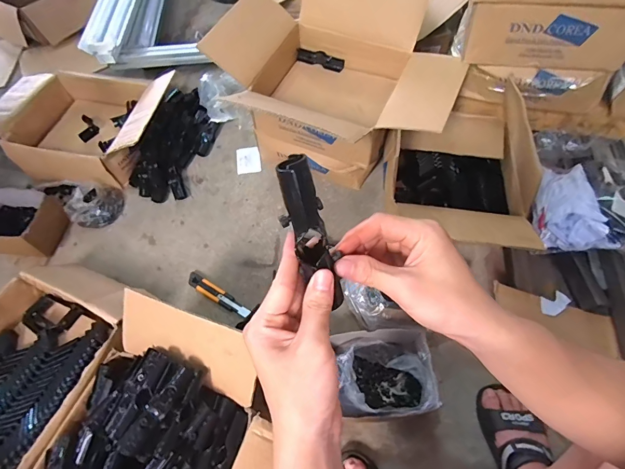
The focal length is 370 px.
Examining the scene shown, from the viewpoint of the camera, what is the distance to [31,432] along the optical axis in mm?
675

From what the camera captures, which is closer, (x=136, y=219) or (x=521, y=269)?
(x=521, y=269)

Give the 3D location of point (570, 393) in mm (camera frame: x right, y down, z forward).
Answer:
(210, 130, 301)

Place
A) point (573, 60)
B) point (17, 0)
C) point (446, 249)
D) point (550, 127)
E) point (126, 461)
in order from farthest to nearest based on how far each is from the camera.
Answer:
point (17, 0) → point (550, 127) → point (573, 60) → point (126, 461) → point (446, 249)

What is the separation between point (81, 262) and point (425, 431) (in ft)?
2.864

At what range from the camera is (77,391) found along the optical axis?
2.144 feet

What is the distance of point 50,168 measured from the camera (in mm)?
1025

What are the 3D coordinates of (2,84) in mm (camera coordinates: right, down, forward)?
(-1098, -531, 1311)

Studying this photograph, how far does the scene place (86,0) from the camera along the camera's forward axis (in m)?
1.353

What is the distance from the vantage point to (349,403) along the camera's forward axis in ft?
2.125

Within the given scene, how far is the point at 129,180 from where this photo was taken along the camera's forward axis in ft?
3.365

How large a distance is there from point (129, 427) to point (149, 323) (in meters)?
0.157

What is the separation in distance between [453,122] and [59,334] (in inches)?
41.50

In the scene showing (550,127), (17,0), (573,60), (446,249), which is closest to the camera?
(446,249)

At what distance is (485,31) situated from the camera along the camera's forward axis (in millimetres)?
759

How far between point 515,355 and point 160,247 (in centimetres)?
85.8

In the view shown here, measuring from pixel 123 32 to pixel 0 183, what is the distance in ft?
1.840

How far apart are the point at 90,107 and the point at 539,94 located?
1190 mm

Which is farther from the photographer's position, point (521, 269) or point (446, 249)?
point (521, 269)

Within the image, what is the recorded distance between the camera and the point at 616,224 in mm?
766

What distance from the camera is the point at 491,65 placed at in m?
0.816

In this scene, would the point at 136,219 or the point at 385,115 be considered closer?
the point at 385,115

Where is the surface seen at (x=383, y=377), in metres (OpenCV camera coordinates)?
(0.146, 0.292, 0.756)
